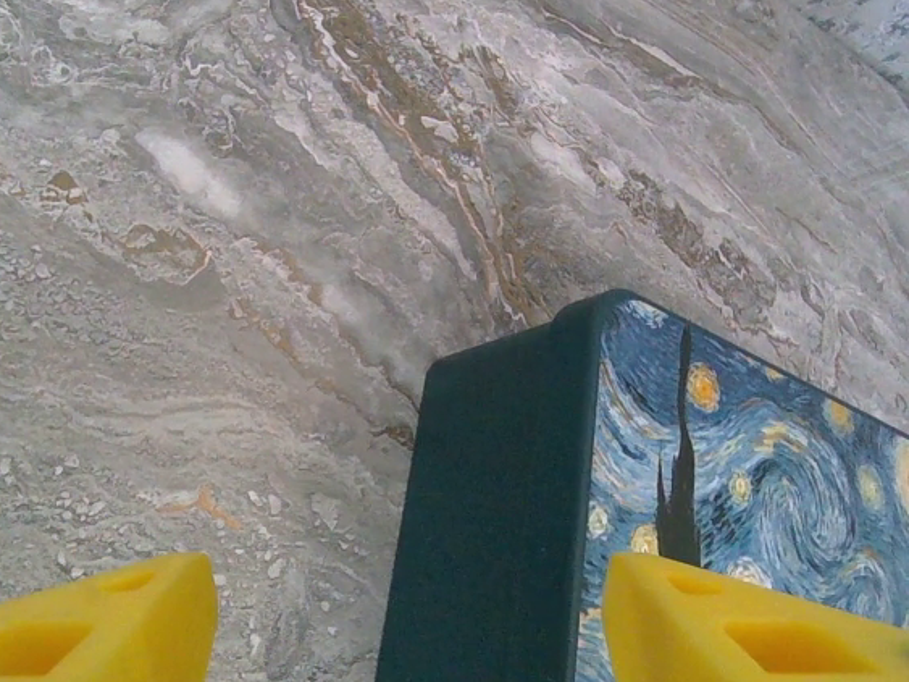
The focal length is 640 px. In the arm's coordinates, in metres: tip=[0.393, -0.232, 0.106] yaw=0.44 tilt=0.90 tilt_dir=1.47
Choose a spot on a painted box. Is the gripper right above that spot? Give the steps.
Painted box: pixel (606, 430)
Spot straight below the gripper: (226, 565)
Gap right in the picture ~ 0.058 m
Gap up in the picture ~ 0.030 m
Picture right, in the arm's axes = (cos(yaw), sin(yaw)) = (cos(0.44), sin(0.44)) = (0.905, 0.426)
Picture up, in the arm's axes = (-sin(yaw), cos(yaw)) = (-0.426, 0.905)
Move = gap right * picture right + gap up * picture up = 0.058 * (0.905, 0.426) + 0.030 * (-0.426, 0.905) = (0.040, 0.052) m
Target = tip + move = (0.393, -0.232) + (0.040, 0.052) = (0.433, -0.180) m
Length of the move = sqrt(0.040**2 + 0.052**2) = 0.066 m
Lined up (within 0.02 m)? 0.066 >= 0.02, so no
